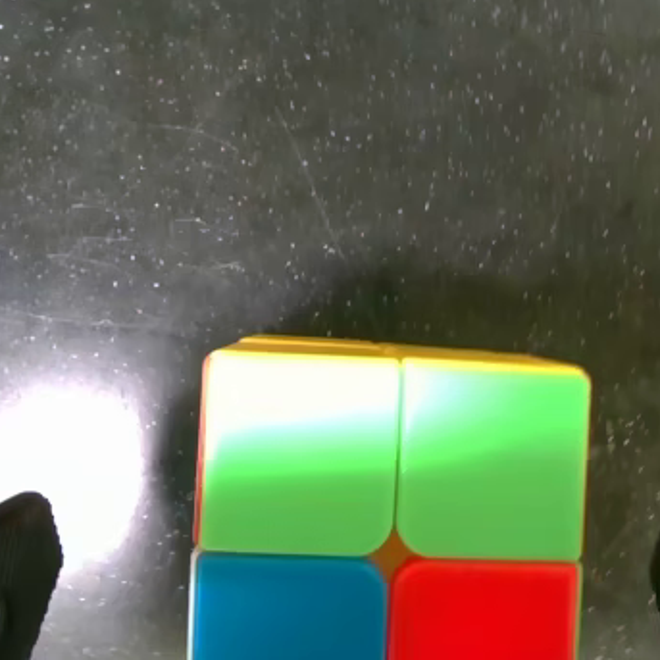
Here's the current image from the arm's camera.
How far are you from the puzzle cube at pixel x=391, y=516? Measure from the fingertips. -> 22 mm
